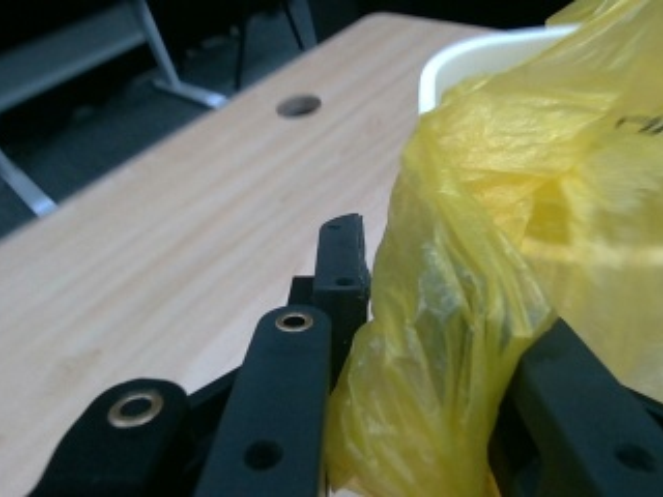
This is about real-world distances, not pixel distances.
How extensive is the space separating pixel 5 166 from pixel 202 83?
827 millimetres

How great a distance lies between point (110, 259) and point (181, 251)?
0.190 ft

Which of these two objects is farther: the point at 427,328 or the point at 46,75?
the point at 46,75

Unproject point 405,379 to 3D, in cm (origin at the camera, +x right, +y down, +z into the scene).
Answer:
(1.2, 2.1, 7.3)

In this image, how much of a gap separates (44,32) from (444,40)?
1.77 metres

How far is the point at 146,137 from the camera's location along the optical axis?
1793 millimetres

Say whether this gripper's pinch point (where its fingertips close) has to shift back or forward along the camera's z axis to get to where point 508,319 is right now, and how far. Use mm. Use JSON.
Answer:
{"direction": "back", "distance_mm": 45}

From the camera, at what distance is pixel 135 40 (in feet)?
6.04

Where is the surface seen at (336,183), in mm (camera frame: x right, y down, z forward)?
(5, -55, 381)

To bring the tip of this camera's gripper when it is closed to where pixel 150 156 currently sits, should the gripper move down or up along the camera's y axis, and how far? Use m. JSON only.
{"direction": "up", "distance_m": 0.099}

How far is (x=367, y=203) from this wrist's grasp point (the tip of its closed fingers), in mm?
249

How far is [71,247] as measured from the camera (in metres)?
0.38

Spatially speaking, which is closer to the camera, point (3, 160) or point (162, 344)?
point (162, 344)

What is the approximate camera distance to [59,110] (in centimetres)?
191.0

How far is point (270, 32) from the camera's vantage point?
2299 millimetres

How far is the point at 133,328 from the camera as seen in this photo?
307mm

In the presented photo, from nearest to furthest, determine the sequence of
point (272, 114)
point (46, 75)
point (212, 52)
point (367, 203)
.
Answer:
point (367, 203), point (272, 114), point (46, 75), point (212, 52)

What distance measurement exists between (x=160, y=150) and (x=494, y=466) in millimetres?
461

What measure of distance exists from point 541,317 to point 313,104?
44.9 centimetres

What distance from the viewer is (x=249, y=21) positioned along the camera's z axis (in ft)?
7.69

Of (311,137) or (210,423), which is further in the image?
(311,137)

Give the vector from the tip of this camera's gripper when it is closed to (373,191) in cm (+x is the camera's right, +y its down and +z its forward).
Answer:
(2.0, -5.3, 25.4)

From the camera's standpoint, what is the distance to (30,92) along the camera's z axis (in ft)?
5.41

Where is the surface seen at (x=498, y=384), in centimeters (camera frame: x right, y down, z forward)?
(2.5, 2.0, 6.6)

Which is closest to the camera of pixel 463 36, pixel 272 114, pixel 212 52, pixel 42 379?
pixel 42 379

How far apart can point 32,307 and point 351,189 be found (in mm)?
256

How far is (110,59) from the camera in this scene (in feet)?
6.49
